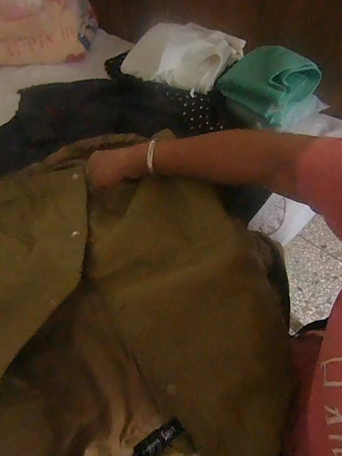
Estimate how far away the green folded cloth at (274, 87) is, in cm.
49.4
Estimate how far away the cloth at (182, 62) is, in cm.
58.2
